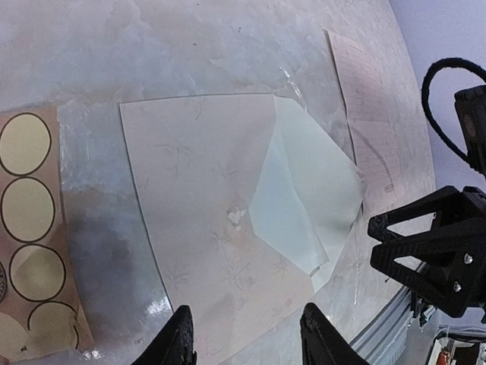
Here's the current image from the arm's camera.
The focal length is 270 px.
Relative to the letter at (372, 129), does the gripper go away from or toward it when sliding slightly right in the camera's view?
=> toward
If this photo were flipped vertically, would the letter at (372, 129) appear on the right or left side of the gripper?
=> right
